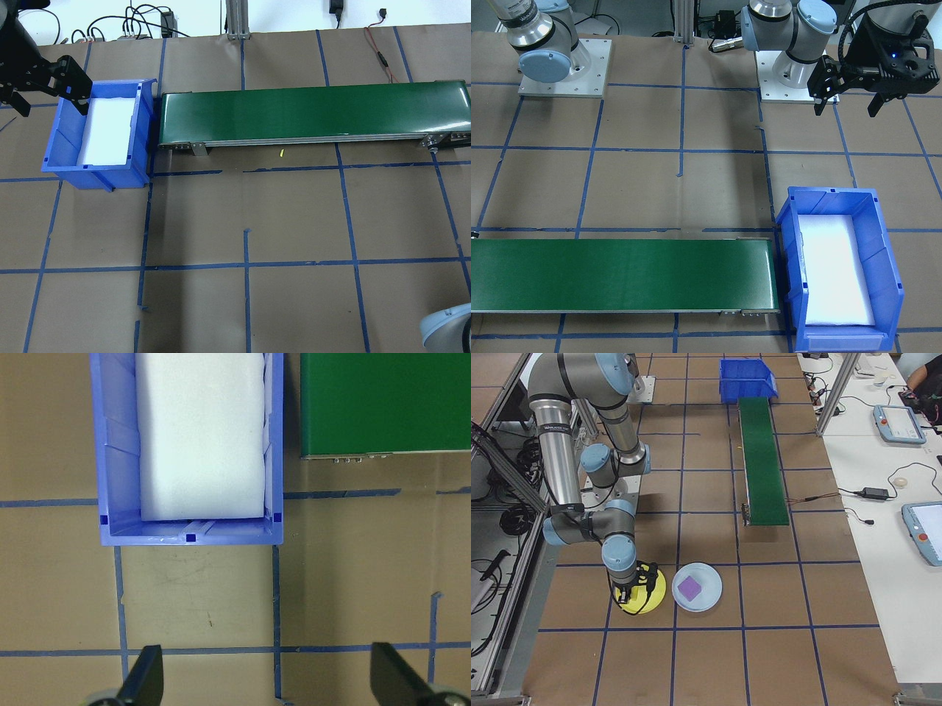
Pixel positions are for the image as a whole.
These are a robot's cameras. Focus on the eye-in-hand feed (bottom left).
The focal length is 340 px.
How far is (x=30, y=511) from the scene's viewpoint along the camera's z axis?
1.690 feet

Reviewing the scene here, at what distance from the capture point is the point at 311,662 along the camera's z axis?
0.529 m

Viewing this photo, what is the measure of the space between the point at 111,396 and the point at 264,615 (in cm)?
36.4

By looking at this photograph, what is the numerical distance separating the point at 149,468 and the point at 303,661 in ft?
1.216

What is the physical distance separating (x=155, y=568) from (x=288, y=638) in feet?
0.759

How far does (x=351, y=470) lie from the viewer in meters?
0.491

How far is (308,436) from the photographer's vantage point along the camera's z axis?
421 mm

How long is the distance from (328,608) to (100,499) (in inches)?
14.05

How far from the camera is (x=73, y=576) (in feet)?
1.724

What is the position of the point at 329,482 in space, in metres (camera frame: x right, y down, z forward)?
(0.132, -0.069, 0.494)

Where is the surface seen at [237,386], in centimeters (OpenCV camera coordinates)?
(-0.1, -19.1, 45.3)

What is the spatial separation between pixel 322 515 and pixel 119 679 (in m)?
0.410

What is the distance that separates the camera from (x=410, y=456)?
1.593 feet

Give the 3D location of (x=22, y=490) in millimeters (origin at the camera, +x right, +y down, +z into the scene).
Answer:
(-325, -60, 511)

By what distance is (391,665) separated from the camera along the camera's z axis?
0.395 feet

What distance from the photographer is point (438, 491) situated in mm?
491

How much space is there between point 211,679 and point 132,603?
6.80 inches

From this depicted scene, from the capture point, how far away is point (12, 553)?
524mm
